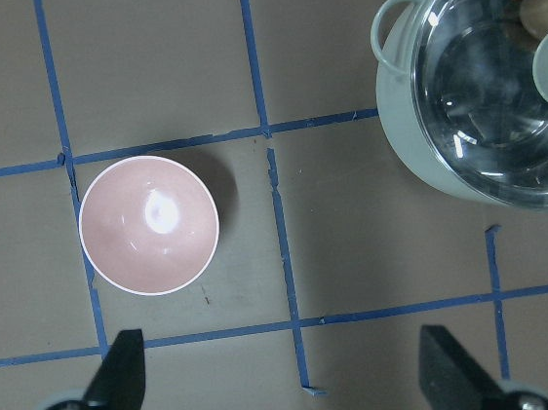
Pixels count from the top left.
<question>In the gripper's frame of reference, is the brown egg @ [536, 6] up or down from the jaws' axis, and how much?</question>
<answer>Go 18.1 centimeters up.</answer>
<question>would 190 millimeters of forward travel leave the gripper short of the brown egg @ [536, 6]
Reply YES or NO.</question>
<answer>YES</answer>
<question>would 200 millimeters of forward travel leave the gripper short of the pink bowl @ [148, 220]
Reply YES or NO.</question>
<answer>YES</answer>
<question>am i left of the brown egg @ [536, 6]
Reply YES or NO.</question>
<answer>YES</answer>
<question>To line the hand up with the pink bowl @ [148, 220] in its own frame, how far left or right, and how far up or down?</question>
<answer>It's 12.6 centimeters left and 3.4 centimeters down.</answer>
